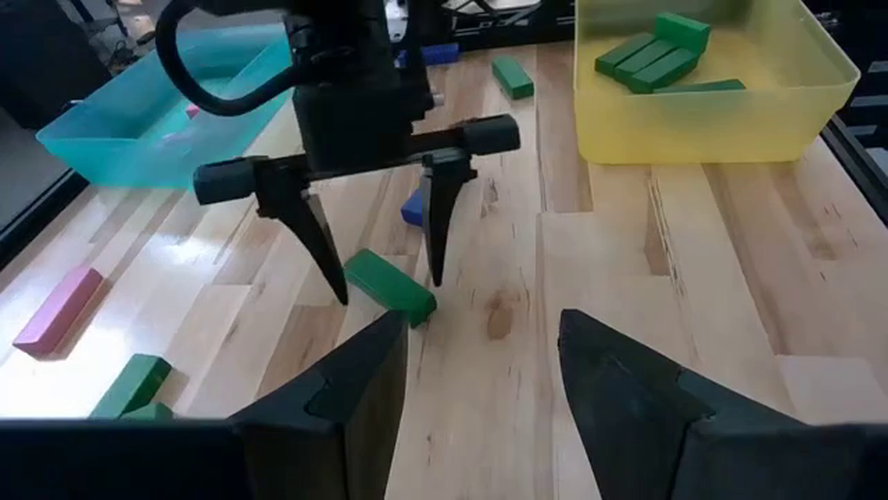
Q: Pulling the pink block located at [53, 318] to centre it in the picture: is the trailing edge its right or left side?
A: left
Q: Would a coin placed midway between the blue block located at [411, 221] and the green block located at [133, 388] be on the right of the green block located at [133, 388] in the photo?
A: yes
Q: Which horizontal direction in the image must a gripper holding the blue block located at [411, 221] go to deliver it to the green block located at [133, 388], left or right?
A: left
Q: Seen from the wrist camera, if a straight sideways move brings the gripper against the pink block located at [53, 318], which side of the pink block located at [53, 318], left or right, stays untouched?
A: left
